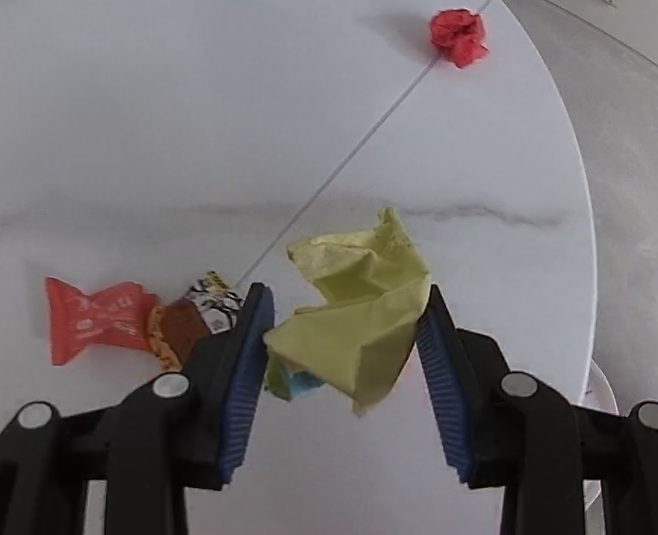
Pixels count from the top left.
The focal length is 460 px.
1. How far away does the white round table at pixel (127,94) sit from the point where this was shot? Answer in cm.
The depth is 34.7 centimetres.
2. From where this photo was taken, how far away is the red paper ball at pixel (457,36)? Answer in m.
It's 0.338 metres away.
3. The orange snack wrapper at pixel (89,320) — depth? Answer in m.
0.247 metres.
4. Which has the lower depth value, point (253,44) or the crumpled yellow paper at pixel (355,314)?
I'd say the crumpled yellow paper at pixel (355,314).
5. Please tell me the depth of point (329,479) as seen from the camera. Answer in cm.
Somewhere near 24.4 centimetres.
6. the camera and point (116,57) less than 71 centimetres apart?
yes
